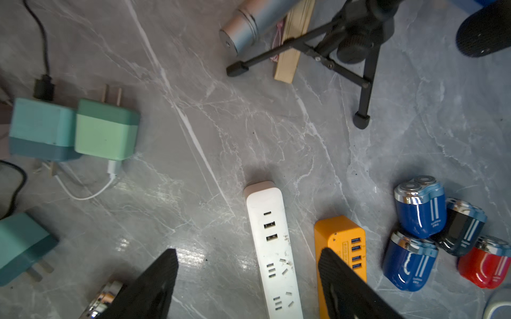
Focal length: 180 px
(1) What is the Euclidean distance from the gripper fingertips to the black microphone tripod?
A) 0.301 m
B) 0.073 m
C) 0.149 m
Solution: C
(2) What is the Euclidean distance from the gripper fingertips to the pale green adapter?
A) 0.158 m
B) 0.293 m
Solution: A
